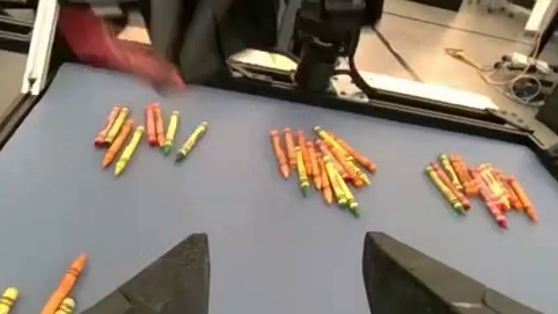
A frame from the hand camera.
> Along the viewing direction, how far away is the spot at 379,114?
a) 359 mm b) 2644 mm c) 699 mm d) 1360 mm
c) 699 mm
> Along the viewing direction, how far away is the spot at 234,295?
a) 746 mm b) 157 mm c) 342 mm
c) 342 mm
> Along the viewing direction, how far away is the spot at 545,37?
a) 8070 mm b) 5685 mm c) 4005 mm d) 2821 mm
c) 4005 mm
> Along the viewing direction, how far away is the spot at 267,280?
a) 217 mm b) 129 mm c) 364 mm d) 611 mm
c) 364 mm
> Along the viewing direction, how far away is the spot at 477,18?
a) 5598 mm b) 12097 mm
a) 5598 mm
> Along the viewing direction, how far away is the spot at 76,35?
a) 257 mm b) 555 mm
a) 257 mm
